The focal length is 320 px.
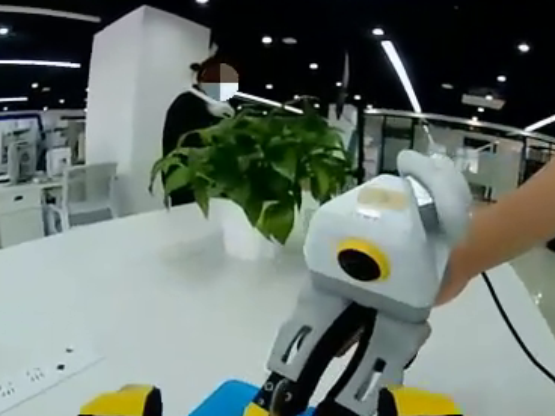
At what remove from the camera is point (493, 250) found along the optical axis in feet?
0.64

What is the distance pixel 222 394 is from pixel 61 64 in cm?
555.1

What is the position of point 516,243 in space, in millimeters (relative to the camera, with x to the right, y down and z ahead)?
(183, 21, 192)

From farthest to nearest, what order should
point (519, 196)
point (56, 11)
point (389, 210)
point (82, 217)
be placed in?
1. point (56, 11)
2. point (82, 217)
3. point (519, 196)
4. point (389, 210)

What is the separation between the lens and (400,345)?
151 mm

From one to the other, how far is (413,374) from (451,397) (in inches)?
2.19

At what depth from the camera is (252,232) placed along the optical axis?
64.3 centimetres

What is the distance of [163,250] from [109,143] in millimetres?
2920

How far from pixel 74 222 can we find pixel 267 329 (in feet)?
7.48

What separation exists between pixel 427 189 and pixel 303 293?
9.8 centimetres

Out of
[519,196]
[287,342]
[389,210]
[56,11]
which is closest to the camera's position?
[389,210]

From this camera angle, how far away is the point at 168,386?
0.881 ft

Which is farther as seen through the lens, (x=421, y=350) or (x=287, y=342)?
(x=421, y=350)

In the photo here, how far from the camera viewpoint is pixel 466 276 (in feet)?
0.66

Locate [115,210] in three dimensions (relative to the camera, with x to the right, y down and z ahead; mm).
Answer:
(-1327, -10, 2382)

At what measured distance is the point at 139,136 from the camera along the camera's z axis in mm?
2926

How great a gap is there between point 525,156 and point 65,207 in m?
6.68

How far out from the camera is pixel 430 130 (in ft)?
17.25

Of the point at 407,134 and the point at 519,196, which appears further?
the point at 407,134

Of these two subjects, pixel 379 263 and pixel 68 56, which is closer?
pixel 379 263

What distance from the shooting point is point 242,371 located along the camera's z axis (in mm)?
305

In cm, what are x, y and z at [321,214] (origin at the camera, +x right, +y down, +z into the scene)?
(2.1, 0.3, 15.3)

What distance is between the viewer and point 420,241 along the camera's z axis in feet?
0.44
